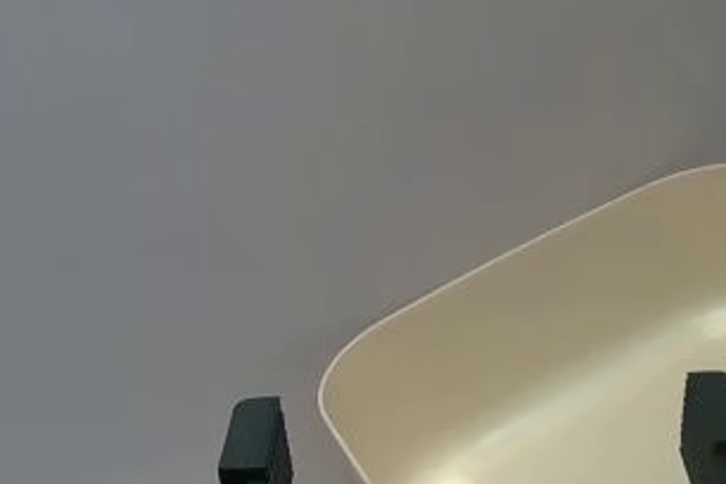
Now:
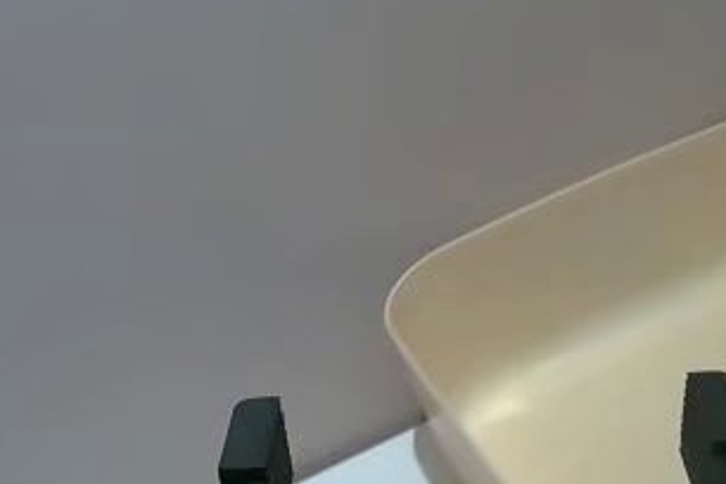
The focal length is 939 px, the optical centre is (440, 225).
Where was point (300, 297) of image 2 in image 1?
[232, 380]
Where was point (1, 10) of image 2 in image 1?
out of view
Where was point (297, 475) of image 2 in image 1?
out of view
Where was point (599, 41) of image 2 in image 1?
[527, 103]
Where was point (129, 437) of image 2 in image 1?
out of view
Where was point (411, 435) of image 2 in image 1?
out of view
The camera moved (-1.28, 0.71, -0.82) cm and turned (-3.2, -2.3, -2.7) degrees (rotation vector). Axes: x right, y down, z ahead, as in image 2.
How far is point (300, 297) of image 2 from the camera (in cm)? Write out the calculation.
In image 1: (232, 380)
Lens distortion: small
With the camera's turn undone = (232, 380) rotated by (3.2, 2.3, 2.7) degrees = (267, 317)
Disparity in x = 267 − 300 = -33 px
Pixels from centre = 267 − 440 = -173 px
Depth = (focal length × move right − pixels from centre × move ahead) ÷ disparity = (939 × (-1.28) − (-173) × (-0.82)) ÷ (-33) = (-1201.92 − 141.86) ÷ (-33) = -1343.78 ÷ (-33) = 40.7 cm
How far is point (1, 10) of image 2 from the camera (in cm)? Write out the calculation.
In image 1: out of view, so can't triangulate
Depth ≈ 31.8 cm
